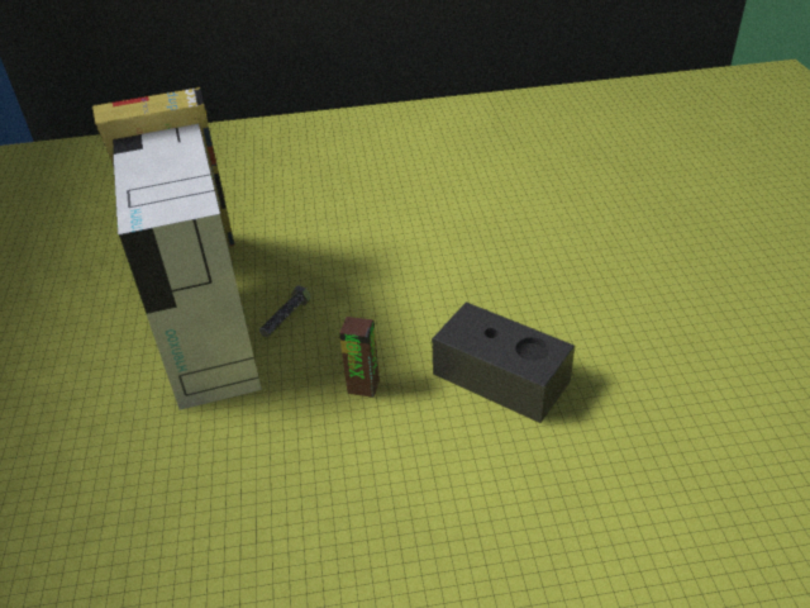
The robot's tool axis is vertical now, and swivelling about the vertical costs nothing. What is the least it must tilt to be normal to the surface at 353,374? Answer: 90 degrees
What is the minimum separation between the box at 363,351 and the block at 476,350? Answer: 3cm
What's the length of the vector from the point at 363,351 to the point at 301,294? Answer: 10cm
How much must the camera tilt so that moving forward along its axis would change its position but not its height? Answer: 41 degrees
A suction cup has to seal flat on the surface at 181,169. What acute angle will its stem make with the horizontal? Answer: 90 degrees
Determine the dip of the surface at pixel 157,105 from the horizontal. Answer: 23 degrees
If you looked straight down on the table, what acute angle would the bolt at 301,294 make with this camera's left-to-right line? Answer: 60 degrees
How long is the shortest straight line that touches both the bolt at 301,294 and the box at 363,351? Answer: 7cm
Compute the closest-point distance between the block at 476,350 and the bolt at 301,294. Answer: 11cm
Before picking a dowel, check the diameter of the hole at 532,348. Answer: 2cm
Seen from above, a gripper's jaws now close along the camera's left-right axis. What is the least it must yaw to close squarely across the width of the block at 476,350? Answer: 53 degrees
